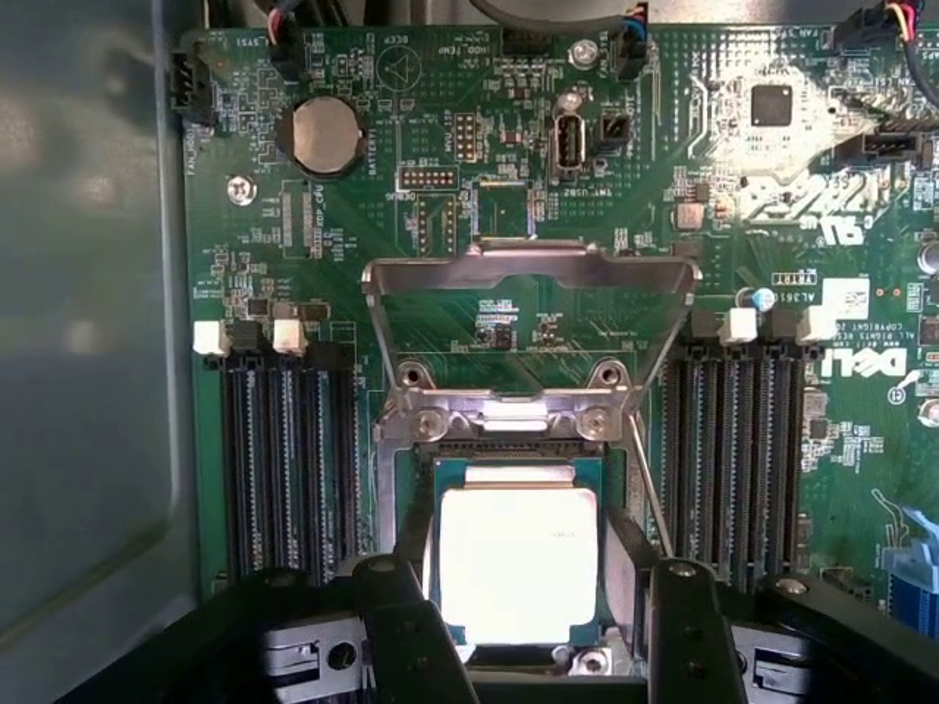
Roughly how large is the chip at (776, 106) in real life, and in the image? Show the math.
Real size ≈ 1.1 cm
Opposite edges: (751, 106), (793, 106)
Apparent size = 793 - 751 = 42 px
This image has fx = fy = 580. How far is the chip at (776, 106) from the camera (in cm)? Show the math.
Depth = focal length * real size / apparent size = 580 * 1.1 / 42 = 15.2 cm
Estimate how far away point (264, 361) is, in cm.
15.0
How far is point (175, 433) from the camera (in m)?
0.16
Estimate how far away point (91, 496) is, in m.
0.12
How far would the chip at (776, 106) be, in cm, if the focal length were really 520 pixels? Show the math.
Depth = focal length * real size / apparent size = 520 * 1.1 / 42 = 13.6 cm
